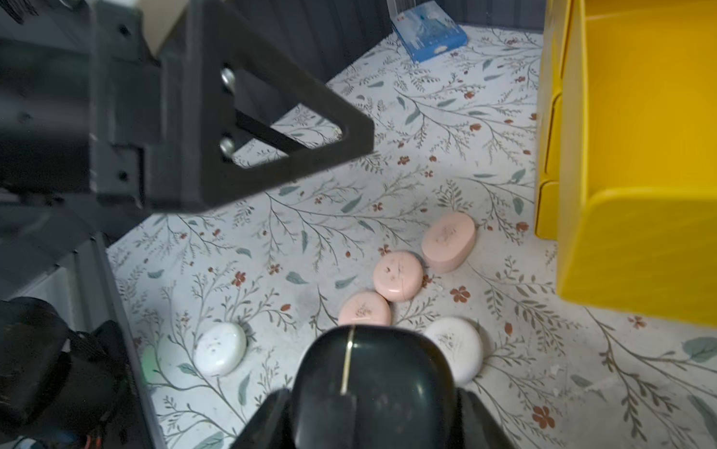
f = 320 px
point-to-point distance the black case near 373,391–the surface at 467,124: 42.9 cm
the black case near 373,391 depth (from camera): 6.9 cm
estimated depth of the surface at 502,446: 6.1 cm
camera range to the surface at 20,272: 51.9 cm
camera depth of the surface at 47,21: 41.3 cm
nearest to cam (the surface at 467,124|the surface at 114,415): The surface at 114,415
